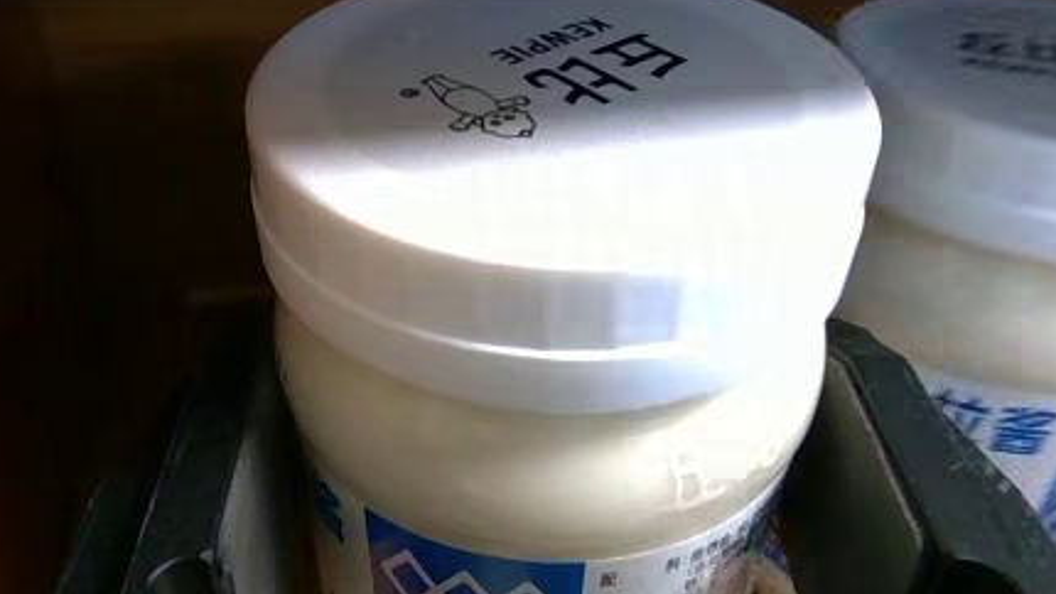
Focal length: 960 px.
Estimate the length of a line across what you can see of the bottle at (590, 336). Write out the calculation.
Real span ≈ 4.6 cm
Edges: (267, 268), (817, 384)
Apparent span = √((817 − 267)² + (384 − 268)²) = 562 px
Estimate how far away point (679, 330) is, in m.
0.064
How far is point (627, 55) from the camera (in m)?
0.084
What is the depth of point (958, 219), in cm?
10.3
